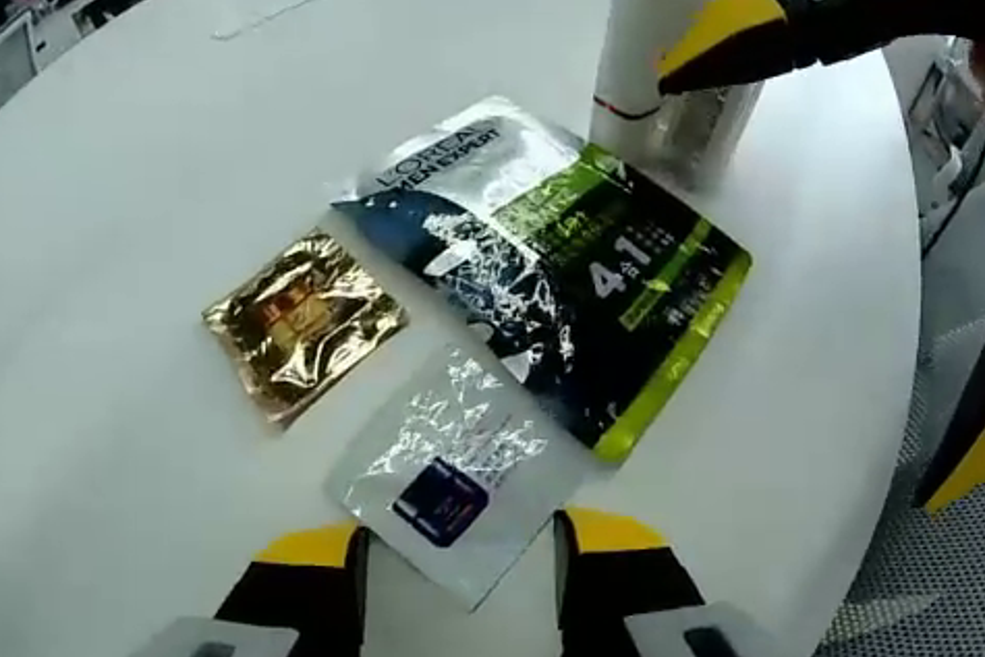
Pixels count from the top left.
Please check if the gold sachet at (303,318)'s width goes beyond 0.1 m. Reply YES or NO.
NO

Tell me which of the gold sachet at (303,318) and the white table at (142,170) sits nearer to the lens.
the gold sachet

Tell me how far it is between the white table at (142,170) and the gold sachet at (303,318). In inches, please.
approx. 7.2 in

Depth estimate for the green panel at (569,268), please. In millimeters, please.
approx. 162 mm

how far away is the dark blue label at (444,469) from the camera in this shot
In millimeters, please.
approx. 133 mm

